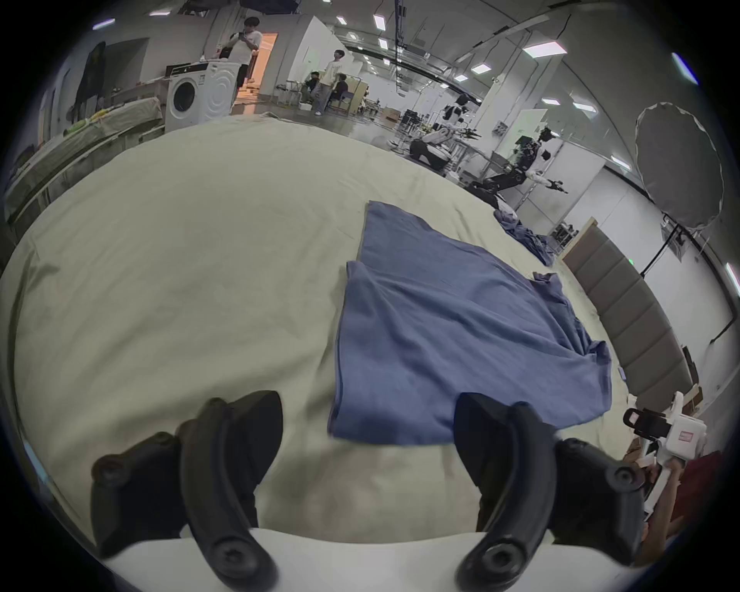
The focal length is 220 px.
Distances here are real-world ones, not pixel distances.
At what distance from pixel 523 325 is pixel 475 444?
0.30 m

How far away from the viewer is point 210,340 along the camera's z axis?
0.417ft

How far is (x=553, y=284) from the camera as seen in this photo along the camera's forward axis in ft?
1.33

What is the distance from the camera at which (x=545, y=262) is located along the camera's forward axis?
67.3 centimetres

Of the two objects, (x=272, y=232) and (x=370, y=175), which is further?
(x=370, y=175)

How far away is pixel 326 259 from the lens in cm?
22.3

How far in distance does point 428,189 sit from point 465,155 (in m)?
3.86

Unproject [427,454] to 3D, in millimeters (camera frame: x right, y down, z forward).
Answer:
(43, 118, 133)

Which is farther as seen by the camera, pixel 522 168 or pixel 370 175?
pixel 522 168

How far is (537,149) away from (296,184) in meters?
2.83

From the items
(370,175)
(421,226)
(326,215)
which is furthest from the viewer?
(370,175)

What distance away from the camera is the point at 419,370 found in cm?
17.8

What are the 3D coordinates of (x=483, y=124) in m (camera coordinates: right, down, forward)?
(2.974, -4.533, 4.032)

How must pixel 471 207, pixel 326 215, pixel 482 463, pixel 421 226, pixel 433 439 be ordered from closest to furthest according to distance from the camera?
pixel 482 463
pixel 433 439
pixel 326 215
pixel 421 226
pixel 471 207

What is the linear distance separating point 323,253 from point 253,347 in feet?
0.41

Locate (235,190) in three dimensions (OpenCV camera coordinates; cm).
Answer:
(-19.0, -15.0, 24.7)

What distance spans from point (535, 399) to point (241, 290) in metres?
0.35

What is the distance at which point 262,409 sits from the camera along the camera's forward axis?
75 mm

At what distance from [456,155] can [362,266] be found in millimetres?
4598

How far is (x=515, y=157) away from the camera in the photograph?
1989 mm

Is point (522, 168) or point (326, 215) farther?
point (522, 168)

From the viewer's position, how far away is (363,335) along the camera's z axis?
18.0 centimetres

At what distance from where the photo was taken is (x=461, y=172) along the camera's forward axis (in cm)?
339.1
